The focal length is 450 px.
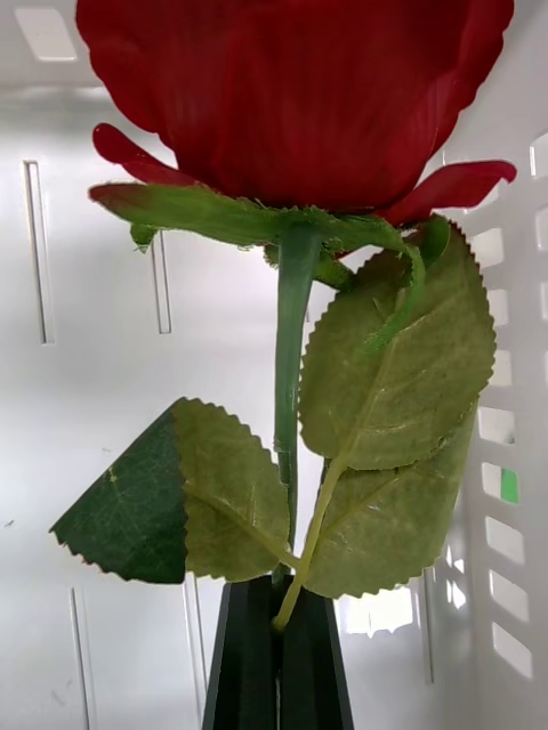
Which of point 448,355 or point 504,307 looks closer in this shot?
point 448,355

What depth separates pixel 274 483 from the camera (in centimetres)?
9.5

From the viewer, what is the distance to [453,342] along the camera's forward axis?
0.089 meters

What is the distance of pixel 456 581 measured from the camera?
211 mm

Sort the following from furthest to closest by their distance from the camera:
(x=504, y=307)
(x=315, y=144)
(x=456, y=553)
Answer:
1. (x=456, y=553)
2. (x=504, y=307)
3. (x=315, y=144)

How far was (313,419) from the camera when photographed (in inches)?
3.76

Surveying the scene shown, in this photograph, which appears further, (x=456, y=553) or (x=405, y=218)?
(x=456, y=553)

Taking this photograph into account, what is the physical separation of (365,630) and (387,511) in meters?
0.147

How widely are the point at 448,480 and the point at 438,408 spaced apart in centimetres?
1.6

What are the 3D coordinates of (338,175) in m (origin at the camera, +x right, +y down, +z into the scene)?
(0.013, -0.036, 0.083)

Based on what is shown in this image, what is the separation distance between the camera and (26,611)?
183mm

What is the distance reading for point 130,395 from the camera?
0.618ft

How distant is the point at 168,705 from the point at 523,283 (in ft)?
0.751

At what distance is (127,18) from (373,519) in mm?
101

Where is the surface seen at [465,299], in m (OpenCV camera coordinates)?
(0.039, -0.013, 0.088)

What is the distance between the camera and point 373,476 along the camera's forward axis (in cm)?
9.3

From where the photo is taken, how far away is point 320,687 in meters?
0.078

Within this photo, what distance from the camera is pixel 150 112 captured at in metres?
0.085

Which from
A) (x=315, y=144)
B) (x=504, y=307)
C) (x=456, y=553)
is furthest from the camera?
(x=456, y=553)

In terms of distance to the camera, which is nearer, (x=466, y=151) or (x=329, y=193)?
(x=329, y=193)

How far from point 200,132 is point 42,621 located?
19.9 centimetres

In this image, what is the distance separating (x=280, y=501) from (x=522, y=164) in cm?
15.6

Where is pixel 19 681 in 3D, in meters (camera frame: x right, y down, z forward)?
(-0.102, 0.130, 0.183)
